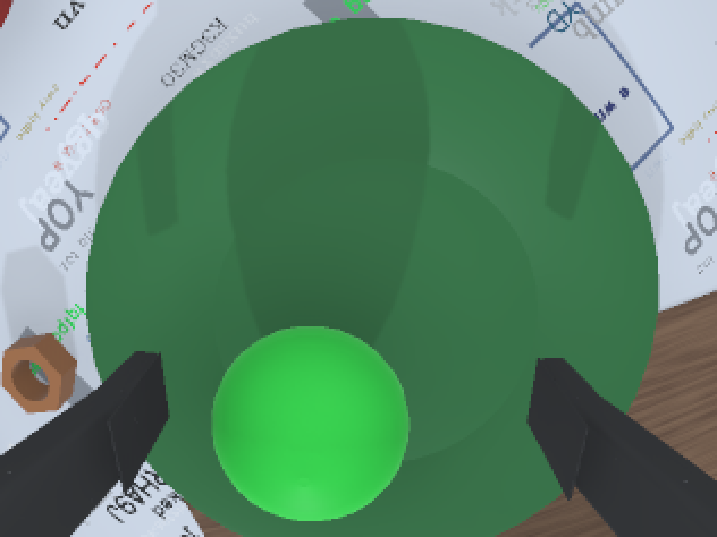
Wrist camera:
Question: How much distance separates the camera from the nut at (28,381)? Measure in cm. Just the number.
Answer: 18.0

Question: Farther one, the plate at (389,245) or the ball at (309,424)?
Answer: plate

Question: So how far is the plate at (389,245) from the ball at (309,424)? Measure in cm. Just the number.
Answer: 6.6

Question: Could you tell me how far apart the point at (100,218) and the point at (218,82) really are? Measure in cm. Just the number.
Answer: 5.5

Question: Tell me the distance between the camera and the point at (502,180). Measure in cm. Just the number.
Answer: 16.3

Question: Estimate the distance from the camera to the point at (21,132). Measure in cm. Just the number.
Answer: 16.3

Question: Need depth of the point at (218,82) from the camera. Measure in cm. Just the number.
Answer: 14.7

